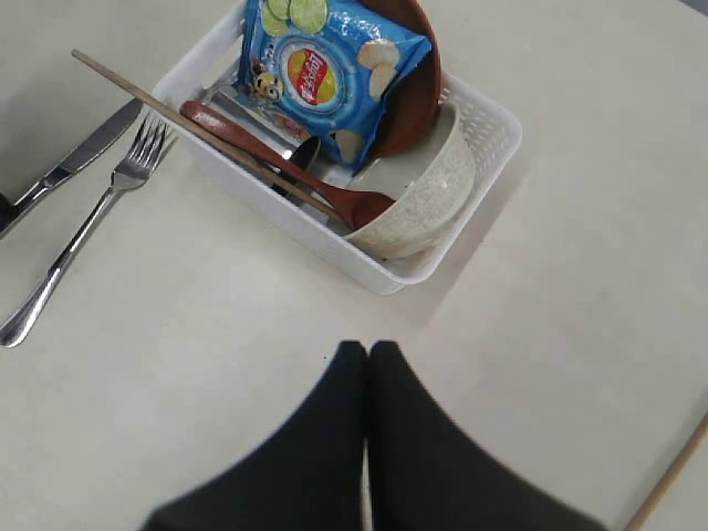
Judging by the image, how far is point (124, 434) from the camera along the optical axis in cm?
38.0

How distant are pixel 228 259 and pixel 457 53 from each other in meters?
0.275

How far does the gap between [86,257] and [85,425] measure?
121 millimetres

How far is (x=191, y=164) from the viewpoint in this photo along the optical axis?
1.454ft

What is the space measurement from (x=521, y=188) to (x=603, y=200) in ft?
0.229

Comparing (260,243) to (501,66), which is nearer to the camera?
(260,243)

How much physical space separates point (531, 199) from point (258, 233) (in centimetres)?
22.8

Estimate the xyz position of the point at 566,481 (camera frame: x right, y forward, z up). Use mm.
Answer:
(152, 393, -170)

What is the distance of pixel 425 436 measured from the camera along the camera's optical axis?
78 millimetres

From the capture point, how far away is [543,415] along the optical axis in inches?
15.96

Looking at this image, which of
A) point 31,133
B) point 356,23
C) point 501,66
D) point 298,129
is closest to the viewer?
point 356,23

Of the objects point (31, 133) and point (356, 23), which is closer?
point (356, 23)

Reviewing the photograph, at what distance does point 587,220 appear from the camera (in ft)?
1.495

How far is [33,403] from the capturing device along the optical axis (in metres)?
0.381

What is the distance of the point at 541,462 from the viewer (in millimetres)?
395

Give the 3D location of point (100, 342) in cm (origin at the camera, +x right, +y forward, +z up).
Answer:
(-18.2, 39.6, -7.2)

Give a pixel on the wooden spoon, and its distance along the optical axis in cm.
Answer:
(360, 206), 37.9 cm

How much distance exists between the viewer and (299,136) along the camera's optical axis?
1.284 ft
